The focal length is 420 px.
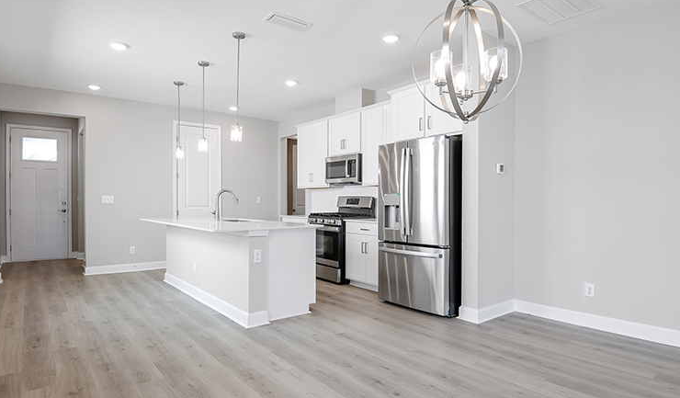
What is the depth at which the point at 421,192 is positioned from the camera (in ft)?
13.2

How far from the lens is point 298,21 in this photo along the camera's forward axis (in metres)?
3.49

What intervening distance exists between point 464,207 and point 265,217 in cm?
472

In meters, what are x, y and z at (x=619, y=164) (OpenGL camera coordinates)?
(2.28, 0.28, -3.48)

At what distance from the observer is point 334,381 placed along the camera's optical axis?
99.1 inches

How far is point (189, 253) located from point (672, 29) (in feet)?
16.0

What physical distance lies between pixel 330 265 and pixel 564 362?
315 centimetres

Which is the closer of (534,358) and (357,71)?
(534,358)

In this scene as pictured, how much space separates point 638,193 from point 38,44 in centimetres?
550

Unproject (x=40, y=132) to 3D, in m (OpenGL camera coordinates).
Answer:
(-5.16, 1.14, -7.09)

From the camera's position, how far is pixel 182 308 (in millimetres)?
4144

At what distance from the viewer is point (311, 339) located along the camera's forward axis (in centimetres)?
326

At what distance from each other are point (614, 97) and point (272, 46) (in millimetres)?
3049

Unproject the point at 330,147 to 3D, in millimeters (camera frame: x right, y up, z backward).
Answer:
(-144, 748, -6073)

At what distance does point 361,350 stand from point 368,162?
2.91 m

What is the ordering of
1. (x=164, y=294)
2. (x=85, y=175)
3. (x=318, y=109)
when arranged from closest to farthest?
(x=164, y=294), (x=85, y=175), (x=318, y=109)

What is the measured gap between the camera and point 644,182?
11.0ft

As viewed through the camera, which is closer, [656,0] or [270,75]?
[656,0]

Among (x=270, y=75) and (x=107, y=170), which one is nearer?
(x=270, y=75)

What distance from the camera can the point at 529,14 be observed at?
3.38 m

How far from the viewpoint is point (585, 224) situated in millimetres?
3677

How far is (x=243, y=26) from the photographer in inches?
141

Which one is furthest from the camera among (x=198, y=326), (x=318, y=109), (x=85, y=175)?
(x=318, y=109)
